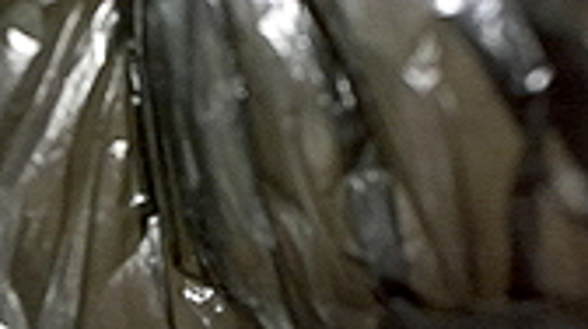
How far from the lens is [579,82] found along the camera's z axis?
102 mm

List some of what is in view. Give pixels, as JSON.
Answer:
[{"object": "trash bag", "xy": [229, 159]}]
